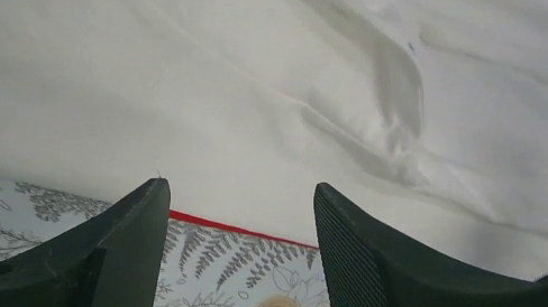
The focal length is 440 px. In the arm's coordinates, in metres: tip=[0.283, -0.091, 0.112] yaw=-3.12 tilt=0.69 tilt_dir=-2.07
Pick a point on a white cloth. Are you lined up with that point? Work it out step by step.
White cloth: pixel (99, 33)
Where the gripper would land if it went straight down: (168, 120)
Offset right in the image ~ -0.032 m
Offset up in the image ~ 0.047 m
Image right, in the arm's axes = (cos(yaw), sin(yaw)) = (cos(-3.12), sin(-3.12)) = (-1.000, -0.022)
Image up, in the arm's axes = (-sin(yaw), cos(yaw)) = (0.022, -1.000)
Move = offset right * image right + offset up * image up = -0.032 * (-1.000, -0.022) + 0.047 * (0.022, -1.000) = (0.033, -0.046) m
New position = tip + move = (0.283, -0.091) + (0.033, -0.046) = (0.316, -0.137) m
Length of the move = sqrt(0.033**2 + (-0.046)**2) = 0.057 m
Lined up (within 0.02 m)? 0.057 >= 0.02, so no
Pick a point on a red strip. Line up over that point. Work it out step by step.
Red strip: pixel (179, 216)
Where the gripper would land if it went straight down: (168, 120)
Offset right in the image ~ 0.003 m
Offset up in the image ~ -0.057 m
Image right, in the arm's axes = (cos(yaw), sin(yaw)) = (cos(-3.12), sin(-3.12)) = (-1.000, -0.022)
Image up, in the arm's axes = (-sin(yaw), cos(yaw)) = (0.022, -1.000)
Move = offset right * image right + offset up * image up = 0.003 * (-1.000, -0.022) + (-0.057) * (0.022, -1.000) = (-0.004, 0.057) m
New position = tip + move = (0.283, -0.091) + (-0.004, 0.057) = (0.279, -0.034) m
Length of the move = sqrt((-0.004)**2 + 0.057**2) = 0.057 m
Lined up before moving (within 0.02 m)? 0.057 >= 0.02, so no
